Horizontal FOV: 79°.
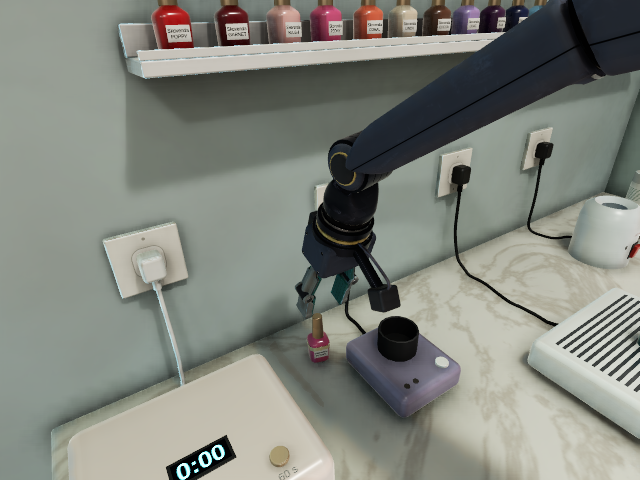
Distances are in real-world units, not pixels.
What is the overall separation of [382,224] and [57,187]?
1.604ft

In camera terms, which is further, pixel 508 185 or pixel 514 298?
pixel 508 185

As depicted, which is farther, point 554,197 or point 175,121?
point 554,197

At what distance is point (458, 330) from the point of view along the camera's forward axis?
647 millimetres

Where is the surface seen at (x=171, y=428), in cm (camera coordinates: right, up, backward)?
(-14.4, -18.2, -37.4)

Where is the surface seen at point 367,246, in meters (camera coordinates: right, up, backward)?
(0.053, -0.007, -0.429)

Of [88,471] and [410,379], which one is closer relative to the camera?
[88,471]

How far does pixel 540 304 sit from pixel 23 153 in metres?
0.789

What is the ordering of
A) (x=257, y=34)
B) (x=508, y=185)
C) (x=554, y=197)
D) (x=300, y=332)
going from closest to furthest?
(x=257, y=34) < (x=300, y=332) < (x=508, y=185) < (x=554, y=197)

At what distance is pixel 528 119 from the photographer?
32.10 inches

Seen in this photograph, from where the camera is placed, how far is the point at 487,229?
89.9 centimetres

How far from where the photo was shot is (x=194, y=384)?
420mm

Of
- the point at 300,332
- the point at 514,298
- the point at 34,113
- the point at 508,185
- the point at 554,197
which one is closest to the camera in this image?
the point at 34,113

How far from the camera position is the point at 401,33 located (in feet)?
1.615

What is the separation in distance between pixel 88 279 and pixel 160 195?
0.431 ft

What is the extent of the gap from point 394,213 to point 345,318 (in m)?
0.209

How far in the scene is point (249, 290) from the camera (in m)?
0.598

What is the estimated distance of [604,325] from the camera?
56.7cm

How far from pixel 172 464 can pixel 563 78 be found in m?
0.408

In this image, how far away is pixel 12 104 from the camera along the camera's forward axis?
36.4 centimetres

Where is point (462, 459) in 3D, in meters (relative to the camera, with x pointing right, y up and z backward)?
(0.168, -0.258, -0.455)

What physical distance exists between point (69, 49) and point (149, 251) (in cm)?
22.4

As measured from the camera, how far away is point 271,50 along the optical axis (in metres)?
0.388
